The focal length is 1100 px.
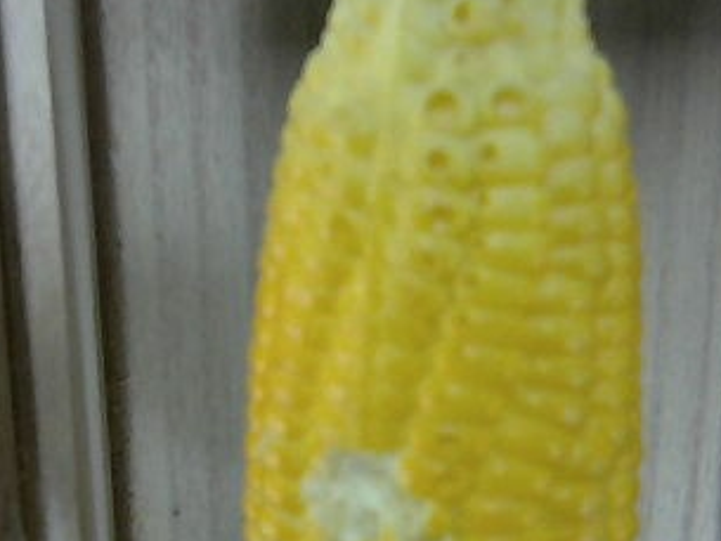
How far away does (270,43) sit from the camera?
0.21 meters

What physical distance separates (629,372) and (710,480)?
5.18 inches

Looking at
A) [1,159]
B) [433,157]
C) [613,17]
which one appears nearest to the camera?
[433,157]

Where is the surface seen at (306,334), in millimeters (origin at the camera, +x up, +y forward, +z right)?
(-6, 110, -5)

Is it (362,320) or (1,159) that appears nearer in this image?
(362,320)

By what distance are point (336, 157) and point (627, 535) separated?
0.165 ft

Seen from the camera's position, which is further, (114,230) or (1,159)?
(114,230)

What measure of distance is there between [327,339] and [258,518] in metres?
0.02

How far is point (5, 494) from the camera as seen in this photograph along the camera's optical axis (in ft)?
0.54

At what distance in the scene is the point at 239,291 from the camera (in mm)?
219

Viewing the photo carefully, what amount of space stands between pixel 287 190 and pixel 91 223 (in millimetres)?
103

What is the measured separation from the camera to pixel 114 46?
0.688 ft

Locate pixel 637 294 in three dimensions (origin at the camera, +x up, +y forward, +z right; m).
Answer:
(-0.002, 0.112, 0.028)

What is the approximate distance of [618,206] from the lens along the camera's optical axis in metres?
0.11

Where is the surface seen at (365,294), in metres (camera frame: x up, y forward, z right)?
(-0.002, 0.106, 0.000)

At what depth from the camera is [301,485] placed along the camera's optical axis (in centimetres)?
11.2

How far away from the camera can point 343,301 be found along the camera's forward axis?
0.11 meters

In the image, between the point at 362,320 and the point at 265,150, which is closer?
the point at 362,320

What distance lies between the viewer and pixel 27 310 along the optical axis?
172 mm

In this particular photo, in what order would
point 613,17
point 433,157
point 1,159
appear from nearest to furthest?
point 433,157
point 1,159
point 613,17

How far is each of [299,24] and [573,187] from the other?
0.12m

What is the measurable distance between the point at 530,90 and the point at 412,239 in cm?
1.8

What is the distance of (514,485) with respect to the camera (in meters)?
0.11
